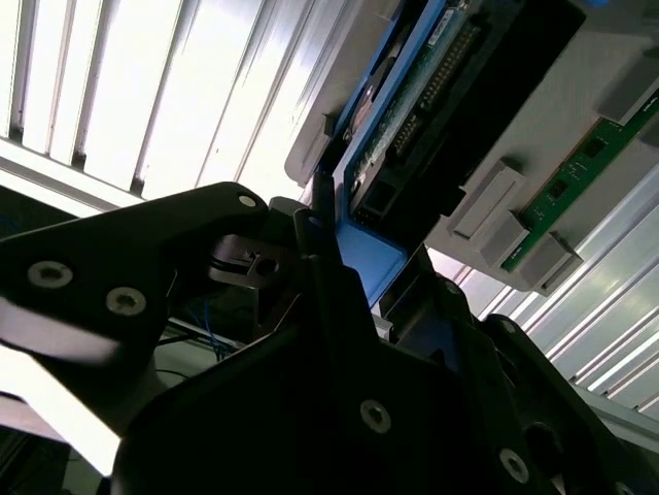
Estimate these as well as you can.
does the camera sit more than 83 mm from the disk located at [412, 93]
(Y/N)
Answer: Y
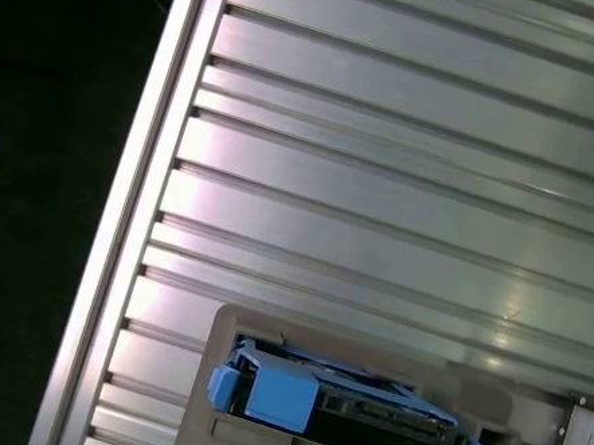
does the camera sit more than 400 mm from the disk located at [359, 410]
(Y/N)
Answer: N
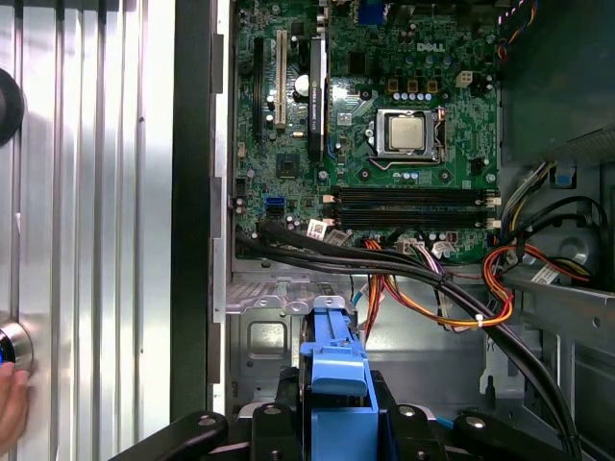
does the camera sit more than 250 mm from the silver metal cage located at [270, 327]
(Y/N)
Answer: Y
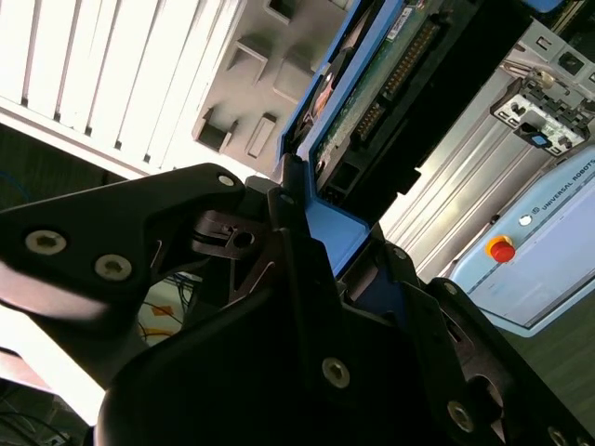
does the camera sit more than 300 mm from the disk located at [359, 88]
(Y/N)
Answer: N
